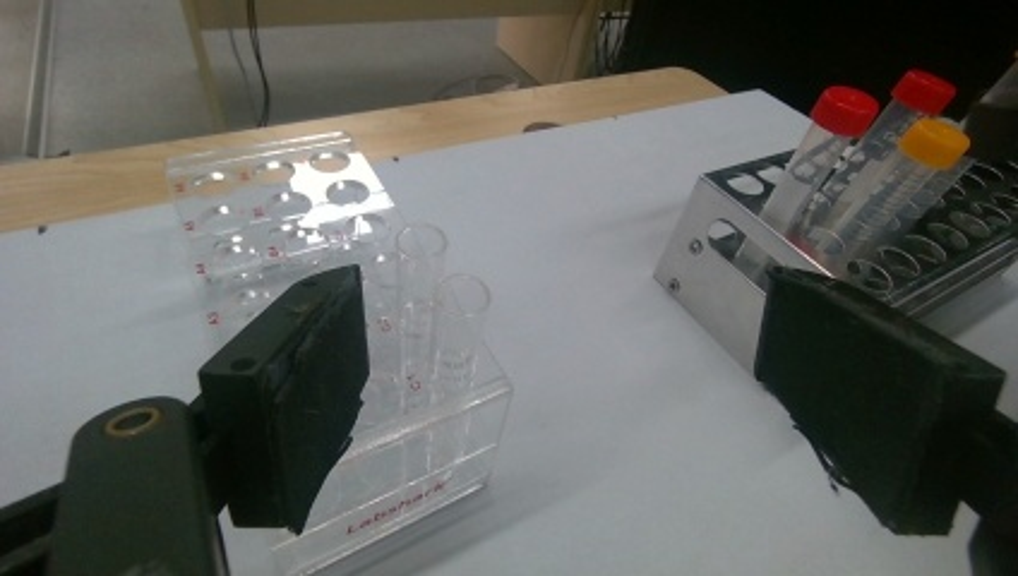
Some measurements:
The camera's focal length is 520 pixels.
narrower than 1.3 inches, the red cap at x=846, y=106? Yes
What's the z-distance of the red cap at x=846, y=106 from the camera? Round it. 0.20 meters
